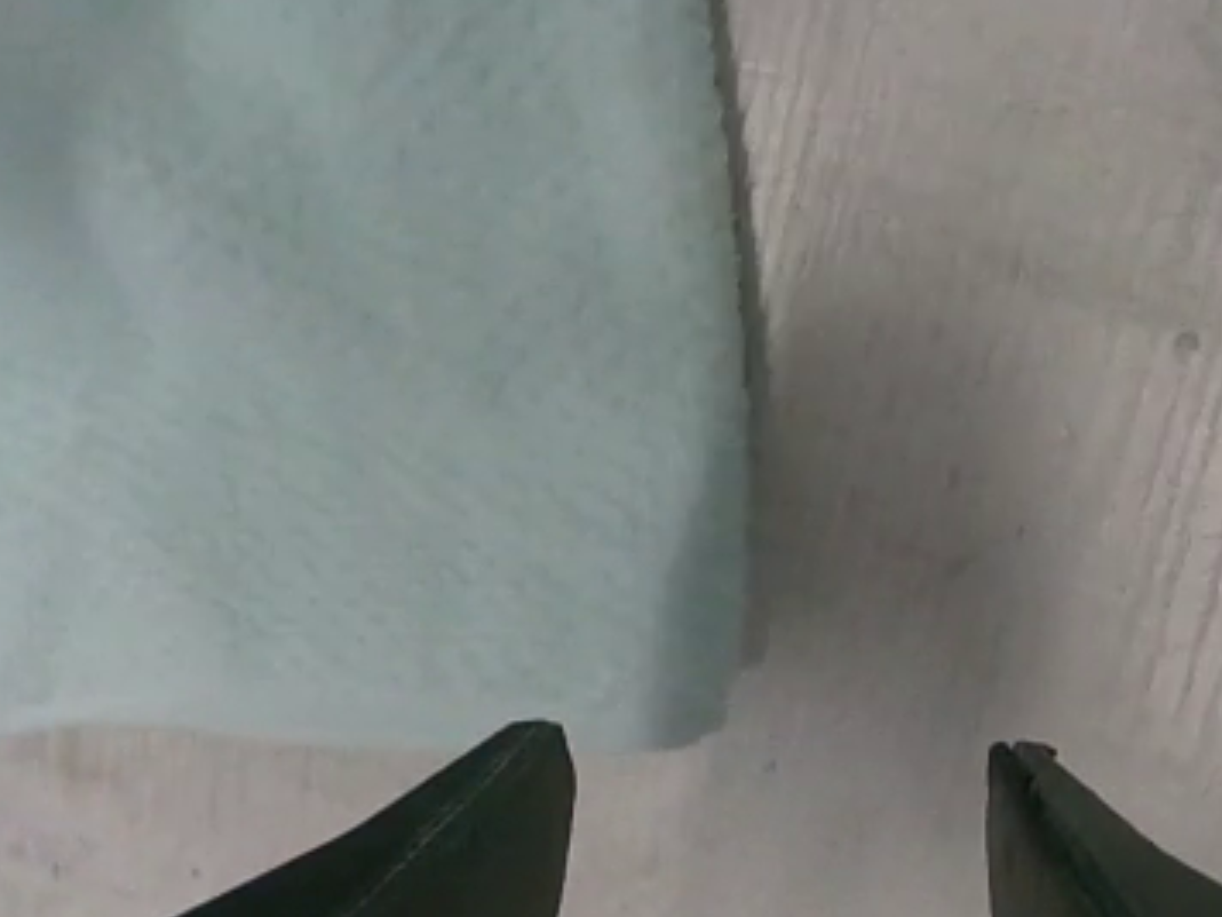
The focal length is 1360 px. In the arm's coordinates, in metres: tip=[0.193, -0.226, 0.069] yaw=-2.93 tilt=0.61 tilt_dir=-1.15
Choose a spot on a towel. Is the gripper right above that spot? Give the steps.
Towel: pixel (231, 266)
Spot straight below the gripper: (842, 616)
Gap right in the image ~ -0.091 m
Gap up in the image ~ 0.050 m
Image right, in the arm's axes = (cos(yaw), sin(yaw)) = (cos(-2.93), sin(-2.93)) = (-0.978, -0.210)
Image up, in the arm's axes = (-sin(yaw), cos(yaw)) = (0.210, -0.978)
Move = gap right * image right + gap up * image up = -0.091 * (-0.978, -0.210) + 0.050 * (0.210, -0.978) = (0.099, -0.030) m
New position = tip + move = (0.193, -0.226) + (0.099, -0.030) = (0.292, -0.256) m
Length of the move = sqrt(0.099**2 + (-0.030)**2) = 0.103 m
Lined up (within 0.02 m)? 0.103 >= 0.02, so no
